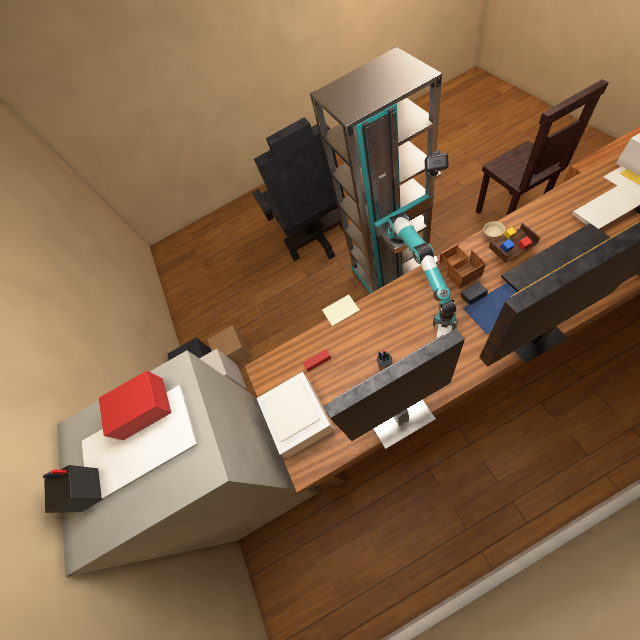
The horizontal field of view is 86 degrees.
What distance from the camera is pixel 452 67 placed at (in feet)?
13.556

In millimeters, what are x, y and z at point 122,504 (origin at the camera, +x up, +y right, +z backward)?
(-685, -733, -1268)

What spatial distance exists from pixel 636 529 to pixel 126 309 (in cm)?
334.9

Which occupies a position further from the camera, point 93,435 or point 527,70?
point 527,70

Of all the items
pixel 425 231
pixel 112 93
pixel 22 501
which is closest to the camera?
pixel 22 501

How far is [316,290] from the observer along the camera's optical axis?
127.32 inches

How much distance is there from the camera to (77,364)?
1.829 m

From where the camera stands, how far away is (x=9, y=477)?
3.934 feet

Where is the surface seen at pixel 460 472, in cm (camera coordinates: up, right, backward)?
(-101.7, 93.7, -227.9)

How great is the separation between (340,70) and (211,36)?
1.336m

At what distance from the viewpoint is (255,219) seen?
388.4 cm

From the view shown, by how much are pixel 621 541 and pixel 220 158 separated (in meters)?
4.253

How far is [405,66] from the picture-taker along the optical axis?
5.584 feet

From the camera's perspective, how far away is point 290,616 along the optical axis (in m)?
2.130

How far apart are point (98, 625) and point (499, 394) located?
247.2cm

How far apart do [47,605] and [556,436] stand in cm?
269.5

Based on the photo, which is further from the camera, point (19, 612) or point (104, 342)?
point (104, 342)

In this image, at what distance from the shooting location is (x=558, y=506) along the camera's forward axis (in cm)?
208.0

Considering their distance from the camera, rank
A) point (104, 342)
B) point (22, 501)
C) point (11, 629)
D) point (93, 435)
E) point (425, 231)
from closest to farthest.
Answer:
point (11, 629), point (22, 501), point (93, 435), point (104, 342), point (425, 231)

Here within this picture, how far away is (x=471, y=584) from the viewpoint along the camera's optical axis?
6.520 feet

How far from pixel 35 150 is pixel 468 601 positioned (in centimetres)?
429.4

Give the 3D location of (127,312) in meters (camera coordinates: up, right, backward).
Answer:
(0.059, -1.505, -2.672)
